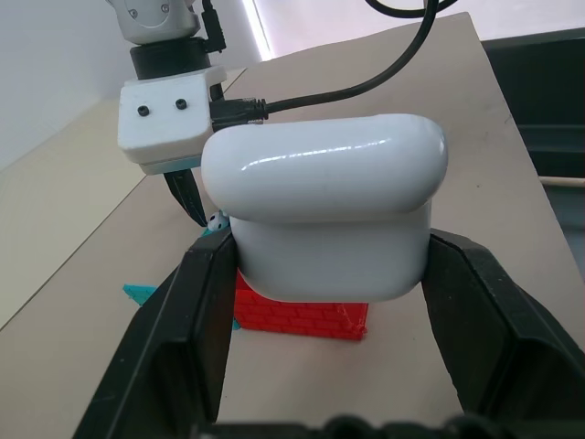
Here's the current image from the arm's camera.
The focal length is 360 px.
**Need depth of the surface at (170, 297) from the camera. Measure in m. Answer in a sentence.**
The surface at (170, 297) sits about 0.068 m away.

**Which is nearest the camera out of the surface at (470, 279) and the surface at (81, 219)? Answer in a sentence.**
The surface at (470, 279) is in front.

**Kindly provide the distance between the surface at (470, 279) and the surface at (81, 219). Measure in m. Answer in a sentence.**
It's about 0.410 m.

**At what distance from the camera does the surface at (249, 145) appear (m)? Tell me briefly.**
Close to 0.075 m.

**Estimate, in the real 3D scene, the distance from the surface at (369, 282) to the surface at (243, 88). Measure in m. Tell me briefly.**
Straight line: 0.560 m.

